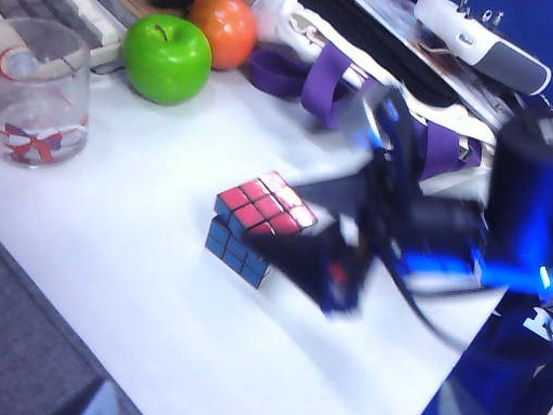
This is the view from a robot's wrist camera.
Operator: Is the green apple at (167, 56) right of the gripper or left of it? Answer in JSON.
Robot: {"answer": "left"}
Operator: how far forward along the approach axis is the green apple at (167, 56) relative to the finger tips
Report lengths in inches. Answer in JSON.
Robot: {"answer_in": 15}
